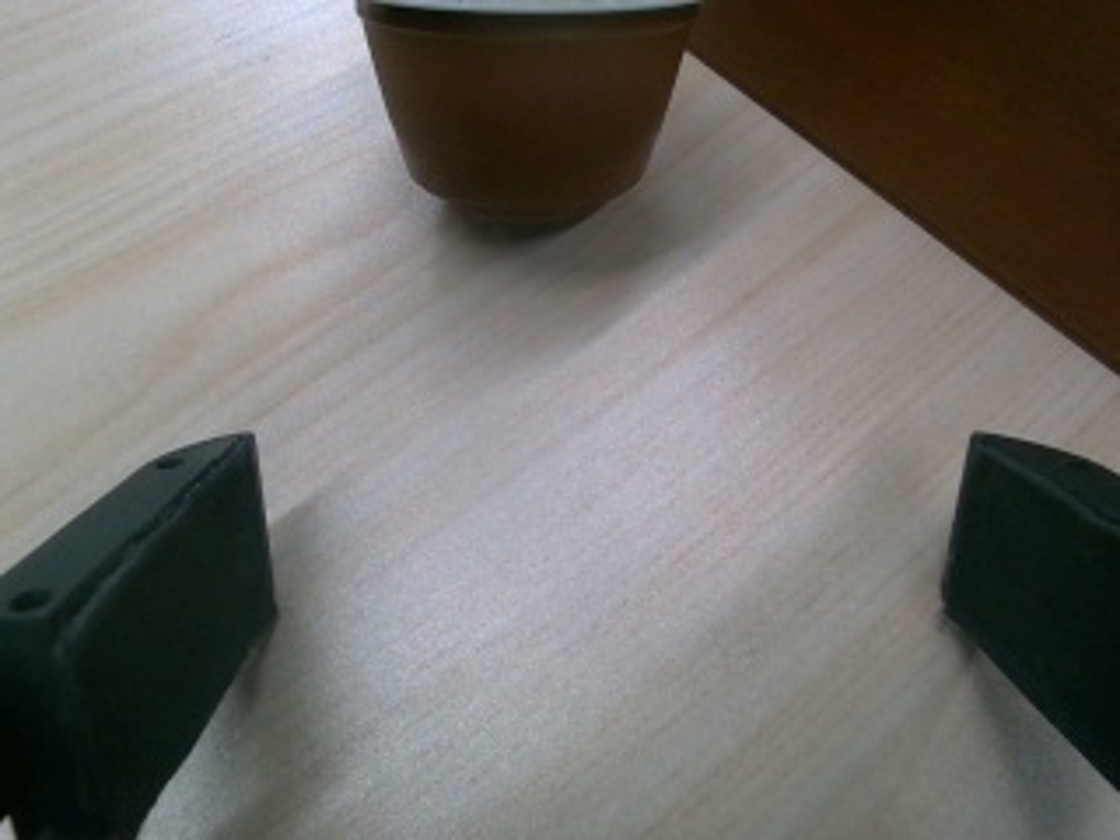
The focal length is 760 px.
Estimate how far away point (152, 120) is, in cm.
14.3
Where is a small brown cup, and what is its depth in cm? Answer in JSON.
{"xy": [533, 96], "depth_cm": 9.8}
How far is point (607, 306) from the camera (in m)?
0.12
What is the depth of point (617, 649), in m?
0.10
